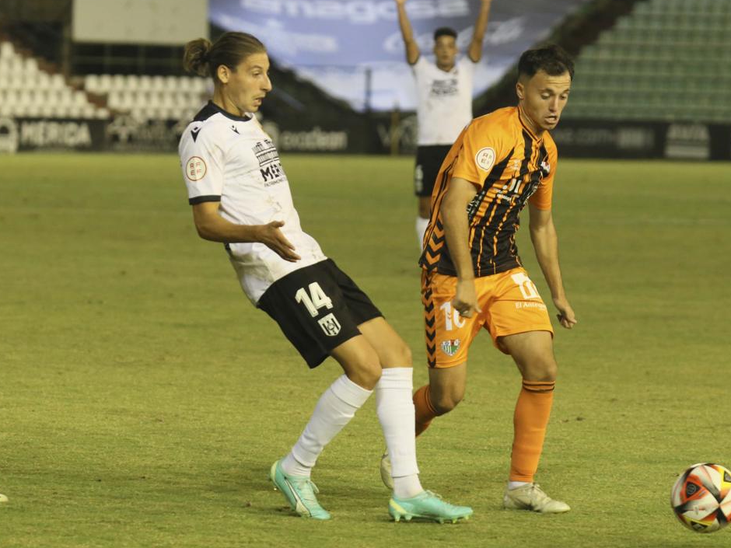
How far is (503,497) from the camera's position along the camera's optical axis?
12.1m

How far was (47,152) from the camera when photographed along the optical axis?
74691mm

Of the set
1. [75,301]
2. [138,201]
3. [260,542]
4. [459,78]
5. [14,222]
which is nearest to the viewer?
[260,542]

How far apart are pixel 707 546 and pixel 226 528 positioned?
66.7 inches

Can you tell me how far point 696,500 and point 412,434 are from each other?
1142 millimetres

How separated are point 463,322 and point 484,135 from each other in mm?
753

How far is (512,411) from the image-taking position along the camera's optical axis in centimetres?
1611

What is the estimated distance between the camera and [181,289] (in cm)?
2611

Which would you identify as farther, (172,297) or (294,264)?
(172,297)

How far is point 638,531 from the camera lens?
36.6 ft

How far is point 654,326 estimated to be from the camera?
22.7m

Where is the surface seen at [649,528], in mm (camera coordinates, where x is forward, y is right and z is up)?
(11267, 1030, -921)

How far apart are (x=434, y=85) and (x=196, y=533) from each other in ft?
65.0

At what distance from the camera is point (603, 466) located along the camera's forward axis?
43.8ft

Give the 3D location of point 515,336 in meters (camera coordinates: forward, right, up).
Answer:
(12.11, 0.59, -0.25)

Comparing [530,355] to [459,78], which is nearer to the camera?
[530,355]

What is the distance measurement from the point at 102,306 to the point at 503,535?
13.0 metres

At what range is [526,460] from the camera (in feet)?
39.1

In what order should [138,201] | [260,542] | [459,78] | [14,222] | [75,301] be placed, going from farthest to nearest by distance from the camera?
[138,201] → [14,222] → [459,78] → [75,301] → [260,542]

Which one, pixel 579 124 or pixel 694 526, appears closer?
pixel 694 526

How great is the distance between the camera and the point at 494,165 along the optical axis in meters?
12.1

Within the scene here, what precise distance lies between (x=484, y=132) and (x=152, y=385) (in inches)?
209

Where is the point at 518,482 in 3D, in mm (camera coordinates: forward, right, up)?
(11865, 583, -795)
